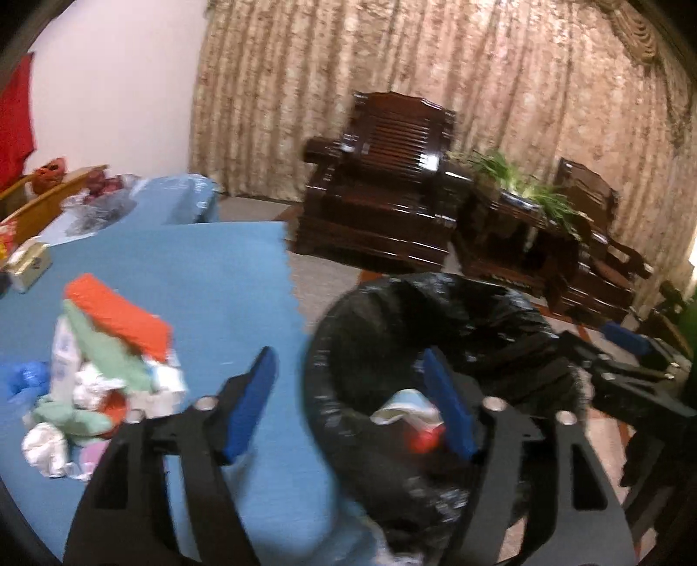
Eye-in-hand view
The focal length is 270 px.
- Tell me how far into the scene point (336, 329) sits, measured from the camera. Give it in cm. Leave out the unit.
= 30.9
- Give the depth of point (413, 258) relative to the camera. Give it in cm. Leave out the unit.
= 132.4
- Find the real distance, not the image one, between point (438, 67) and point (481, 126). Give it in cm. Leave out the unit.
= 54.7
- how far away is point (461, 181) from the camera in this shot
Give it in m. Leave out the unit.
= 1.086
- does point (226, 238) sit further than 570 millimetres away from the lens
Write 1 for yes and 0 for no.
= 0
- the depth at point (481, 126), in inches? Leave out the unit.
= 59.1
